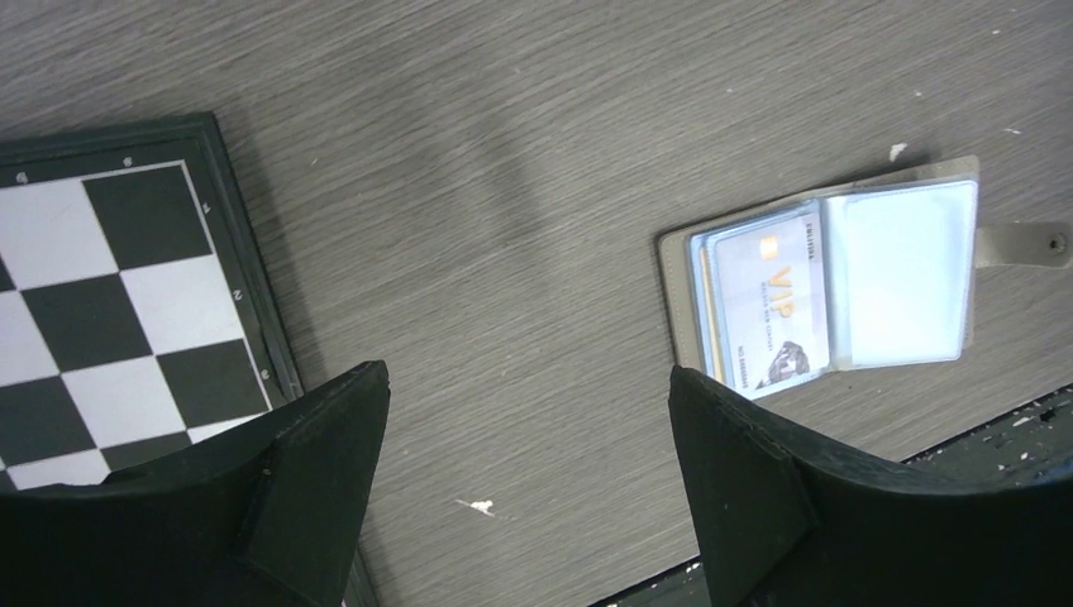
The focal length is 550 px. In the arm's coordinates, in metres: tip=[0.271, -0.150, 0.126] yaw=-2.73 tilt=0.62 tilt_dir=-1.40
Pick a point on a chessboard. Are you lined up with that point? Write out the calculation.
Chessboard: pixel (147, 361)
Going straight down, the gripper lands at: (487, 279)
Gap right in the picture: about -0.141 m
Gap up in the picture: about -0.023 m
Picture right, in the arm's axes = (cos(yaw), sin(yaw)) = (cos(-2.73), sin(-2.73)) = (-0.916, -0.400)
Picture up, in the arm's axes = (-sin(yaw), cos(yaw)) = (0.400, -0.916)
Move = gap right * picture right + gap up * picture up = -0.141 * (-0.916, -0.400) + (-0.023) * (0.400, -0.916) = (0.120, 0.077) m
New position = tip + move = (0.271, -0.150) + (0.120, 0.077) = (0.391, -0.073) m
Length of the move = sqrt(0.120^2 + 0.077^2) = 0.143 m
Lined up (within 0.02 m)? 0.143 >= 0.02, so no
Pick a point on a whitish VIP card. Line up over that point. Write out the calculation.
Whitish VIP card: pixel (769, 258)
Going straight down, the gripper lands at: (487, 279)
Gap right in the picture: about 0.136 m
Gap up in the picture: about 0.008 m
Picture right, in the arm's axes = (cos(yaw), sin(yaw)) = (cos(-2.73), sin(-2.73)) = (-0.916, -0.400)
Picture up, in the arm's axes = (-sin(yaw), cos(yaw)) = (0.400, -0.916)
Move = gap right * picture right + gap up * picture up = 0.136 * (-0.916, -0.400) + 0.008 * (0.400, -0.916) = (-0.121, -0.062) m
New position = tip + move = (0.271, -0.150) + (-0.121, -0.062) = (0.150, -0.212) m
Length of the move = sqrt((-0.121)^2 + (-0.062)^2) = 0.136 m
Lined up before moving (within 0.02 m)? 0.136 >= 0.02, so no
